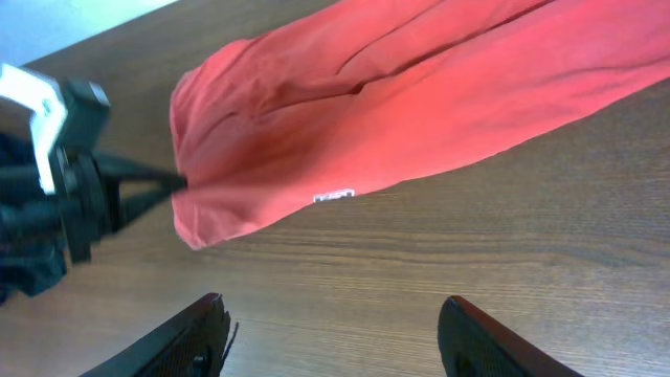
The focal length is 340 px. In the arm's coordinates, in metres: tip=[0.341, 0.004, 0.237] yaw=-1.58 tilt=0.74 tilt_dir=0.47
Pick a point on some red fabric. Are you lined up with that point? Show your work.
Red fabric: pixel (369, 98)
Going straight down, the gripper lands at: (436, 277)
Gap right in the image ≈ -0.059 m
Gap up in the image ≈ 0.185 m
Image right, in the arm's axes = (cos(yaw), sin(yaw)) = (cos(-1.58), sin(-1.58)) = (-0.009, -1.000)
Image up, in the arm's axes = (-sin(yaw), cos(yaw)) = (1.000, -0.009)
Move = gap right × image right + gap up × image up = -0.059 × (-0.009, -1.000) + 0.185 × (1.000, -0.009) = (0.186, 0.057) m
Target = tip + move = (0.341, 0.004) + (0.186, 0.057) = (0.527, 0.061) m
Distance to move = √(0.186² + 0.057²) = 0.195 m
Lined up (within 0.02 m)? 0.195 ≥ 0.02, so no
